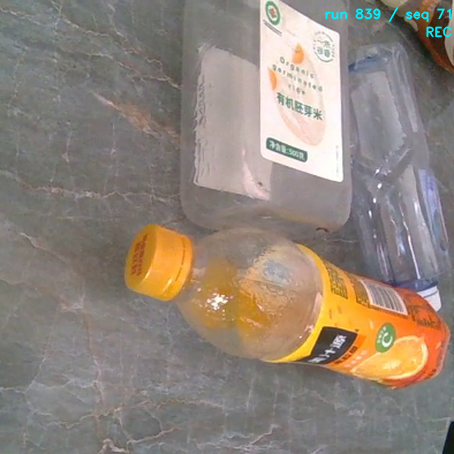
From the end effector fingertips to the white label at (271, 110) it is 170 millimeters.
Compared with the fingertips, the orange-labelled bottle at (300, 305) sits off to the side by 37 millimeters to the right.
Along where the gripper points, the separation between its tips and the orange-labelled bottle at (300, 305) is 112 millimeters.
